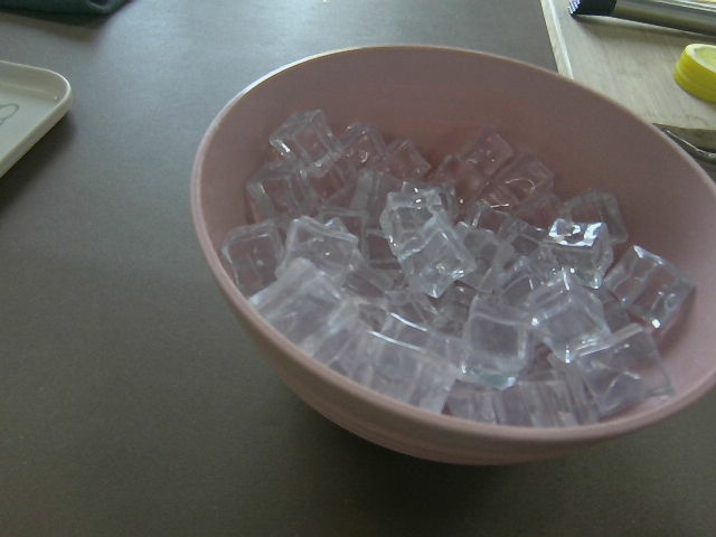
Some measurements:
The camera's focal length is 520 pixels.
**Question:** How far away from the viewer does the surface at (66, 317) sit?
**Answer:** 0.251 meters

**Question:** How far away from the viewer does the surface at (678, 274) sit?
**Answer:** 0.209 meters

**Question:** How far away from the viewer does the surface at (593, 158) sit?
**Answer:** 0.254 meters

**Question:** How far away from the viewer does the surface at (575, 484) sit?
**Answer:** 0.223 meters

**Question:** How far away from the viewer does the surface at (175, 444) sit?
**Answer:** 0.217 meters

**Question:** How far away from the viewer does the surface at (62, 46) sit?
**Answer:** 0.404 meters

